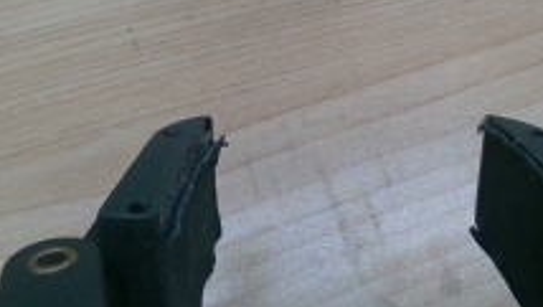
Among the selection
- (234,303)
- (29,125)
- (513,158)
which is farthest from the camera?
(29,125)

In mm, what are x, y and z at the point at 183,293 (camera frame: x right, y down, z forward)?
(-12, 20, 79)

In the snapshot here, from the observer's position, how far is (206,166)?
92 millimetres

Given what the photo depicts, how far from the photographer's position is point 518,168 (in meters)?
0.085

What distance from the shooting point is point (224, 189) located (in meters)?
0.151

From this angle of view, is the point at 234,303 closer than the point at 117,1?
Yes

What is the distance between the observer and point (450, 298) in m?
0.138

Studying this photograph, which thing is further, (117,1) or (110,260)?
(117,1)

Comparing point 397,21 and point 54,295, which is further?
point 397,21

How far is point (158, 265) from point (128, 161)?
88mm

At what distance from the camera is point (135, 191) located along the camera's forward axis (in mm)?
77

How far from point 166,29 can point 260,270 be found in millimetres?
80

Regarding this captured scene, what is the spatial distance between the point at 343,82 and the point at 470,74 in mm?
38

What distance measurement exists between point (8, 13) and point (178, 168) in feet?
0.410

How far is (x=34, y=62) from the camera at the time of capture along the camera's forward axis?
16.8 cm

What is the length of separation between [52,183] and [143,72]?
41 mm

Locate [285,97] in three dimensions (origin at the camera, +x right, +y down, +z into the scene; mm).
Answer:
(4, -16, 161)

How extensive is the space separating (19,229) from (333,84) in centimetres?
9.5

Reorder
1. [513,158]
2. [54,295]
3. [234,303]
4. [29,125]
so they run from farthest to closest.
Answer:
[29,125], [234,303], [513,158], [54,295]

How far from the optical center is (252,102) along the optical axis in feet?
0.527

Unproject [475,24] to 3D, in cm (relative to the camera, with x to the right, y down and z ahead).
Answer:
(6.4, -4.1, 16.8)

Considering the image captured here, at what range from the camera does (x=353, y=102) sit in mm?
159

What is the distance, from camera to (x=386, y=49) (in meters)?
0.166
